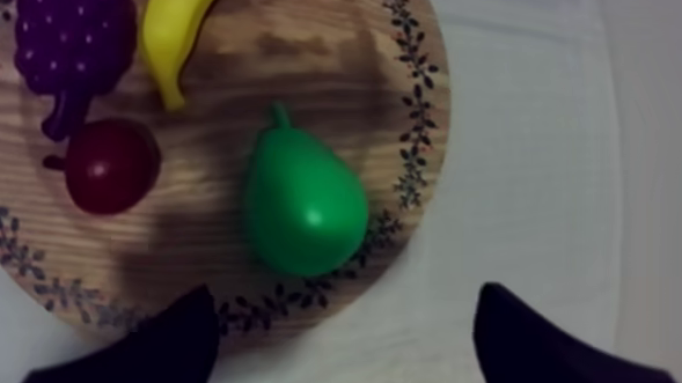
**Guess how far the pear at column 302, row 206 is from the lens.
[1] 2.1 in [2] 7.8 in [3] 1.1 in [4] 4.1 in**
2

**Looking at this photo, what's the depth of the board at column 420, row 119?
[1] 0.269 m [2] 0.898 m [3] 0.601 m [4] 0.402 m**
1

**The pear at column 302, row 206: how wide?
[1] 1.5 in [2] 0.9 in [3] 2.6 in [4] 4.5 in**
3

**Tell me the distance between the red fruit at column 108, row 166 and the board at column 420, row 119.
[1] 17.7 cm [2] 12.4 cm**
1

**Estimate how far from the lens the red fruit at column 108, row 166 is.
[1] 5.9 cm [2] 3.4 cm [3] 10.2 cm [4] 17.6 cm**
4

